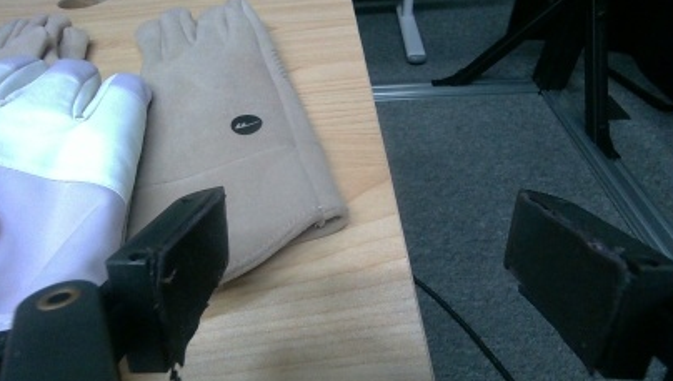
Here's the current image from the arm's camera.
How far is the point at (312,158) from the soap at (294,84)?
Not in this picture
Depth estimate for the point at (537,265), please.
8.3 cm
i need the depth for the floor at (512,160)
102.3 cm
